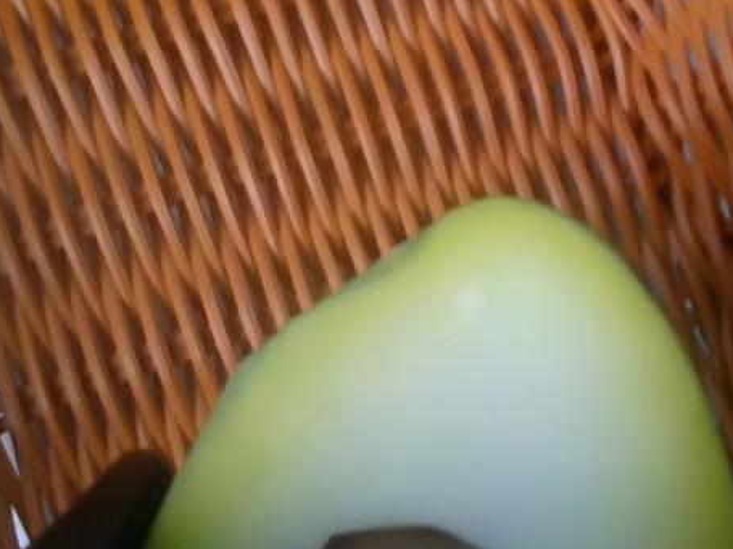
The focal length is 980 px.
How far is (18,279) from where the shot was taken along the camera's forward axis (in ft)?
0.533

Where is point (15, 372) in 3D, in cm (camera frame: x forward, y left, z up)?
(16.5, 5.8, -1.6)

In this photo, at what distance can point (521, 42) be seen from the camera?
0.536ft

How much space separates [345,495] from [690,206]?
3.95 inches

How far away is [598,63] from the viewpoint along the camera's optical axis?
16.4 cm

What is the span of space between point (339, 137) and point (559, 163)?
38 millimetres

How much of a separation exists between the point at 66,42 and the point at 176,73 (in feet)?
0.063

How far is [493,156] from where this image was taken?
6.52 inches

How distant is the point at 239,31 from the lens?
0.543 feet

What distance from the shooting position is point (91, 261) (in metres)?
0.165

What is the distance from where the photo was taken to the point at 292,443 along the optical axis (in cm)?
8.8

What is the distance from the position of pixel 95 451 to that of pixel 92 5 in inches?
2.93

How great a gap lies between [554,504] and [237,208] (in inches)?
3.73

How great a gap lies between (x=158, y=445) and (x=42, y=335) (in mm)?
26

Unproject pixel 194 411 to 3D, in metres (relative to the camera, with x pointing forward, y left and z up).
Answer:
(0.166, 0.029, -0.023)

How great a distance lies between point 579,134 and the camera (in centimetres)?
16.6

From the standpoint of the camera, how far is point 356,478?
8.6 centimetres

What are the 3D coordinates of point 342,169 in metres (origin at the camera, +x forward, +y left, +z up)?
(0.163, 0.004, 0.018)
